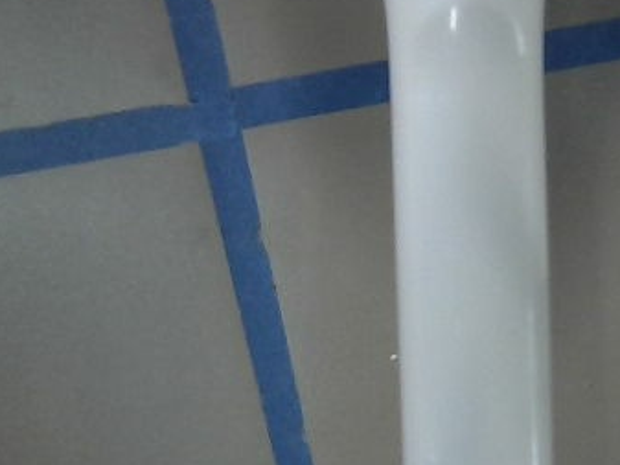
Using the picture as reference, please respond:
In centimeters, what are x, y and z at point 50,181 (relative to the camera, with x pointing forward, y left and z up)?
(20.5, 5.9, 1.2)

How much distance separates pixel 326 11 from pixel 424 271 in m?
0.088

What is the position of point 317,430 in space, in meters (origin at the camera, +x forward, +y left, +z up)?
(0.236, -0.002, -0.055)

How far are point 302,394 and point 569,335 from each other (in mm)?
75

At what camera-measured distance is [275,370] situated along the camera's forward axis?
228 mm

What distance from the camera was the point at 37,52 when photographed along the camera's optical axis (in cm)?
19.5

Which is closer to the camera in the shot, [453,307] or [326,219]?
[453,307]

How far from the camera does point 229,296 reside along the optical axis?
21.9 cm

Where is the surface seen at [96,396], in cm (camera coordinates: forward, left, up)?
(22.7, 5.4, -4.2)

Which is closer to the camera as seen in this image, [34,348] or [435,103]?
[435,103]

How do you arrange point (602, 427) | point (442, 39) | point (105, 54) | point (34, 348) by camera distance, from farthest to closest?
point (602, 427) → point (34, 348) → point (105, 54) → point (442, 39)

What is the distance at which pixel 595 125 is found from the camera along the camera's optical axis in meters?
0.210

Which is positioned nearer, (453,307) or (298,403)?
(453,307)

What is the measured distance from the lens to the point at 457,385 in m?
0.128

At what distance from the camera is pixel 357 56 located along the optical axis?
0.200 m

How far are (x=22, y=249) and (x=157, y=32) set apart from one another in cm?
6.1

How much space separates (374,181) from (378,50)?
1.26 inches

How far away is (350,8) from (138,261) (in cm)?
7.9

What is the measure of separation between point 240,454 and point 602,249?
0.372 feet

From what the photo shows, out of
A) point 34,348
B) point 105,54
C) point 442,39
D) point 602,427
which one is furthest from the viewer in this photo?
point 602,427

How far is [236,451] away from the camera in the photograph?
0.236 metres

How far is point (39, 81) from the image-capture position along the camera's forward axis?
197 millimetres

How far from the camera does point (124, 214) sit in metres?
0.209
